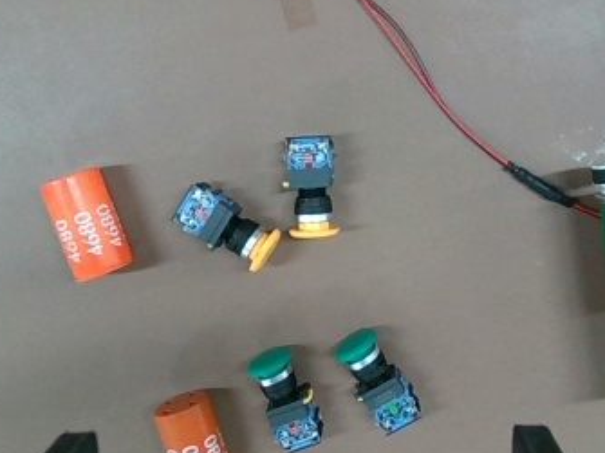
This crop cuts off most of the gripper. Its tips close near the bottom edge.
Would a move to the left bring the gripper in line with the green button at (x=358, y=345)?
no
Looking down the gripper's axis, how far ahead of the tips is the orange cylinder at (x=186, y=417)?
The approach depth from the fingertips to the orange cylinder at (x=186, y=417) is about 36.9 centimetres.
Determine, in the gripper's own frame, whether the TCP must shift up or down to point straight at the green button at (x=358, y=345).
For pointing at the green button at (x=358, y=345), the required vertical shift in the tool frame is down.
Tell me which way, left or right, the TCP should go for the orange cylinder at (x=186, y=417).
The orange cylinder at (x=186, y=417) lies to the gripper's left.
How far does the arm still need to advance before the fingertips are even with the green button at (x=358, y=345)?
The approach depth from the fingertips to the green button at (x=358, y=345) is about 37.2 centimetres.
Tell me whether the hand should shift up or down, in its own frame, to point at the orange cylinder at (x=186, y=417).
In gripper coordinates, pointing straight at the orange cylinder at (x=186, y=417) requires the gripper to move down.
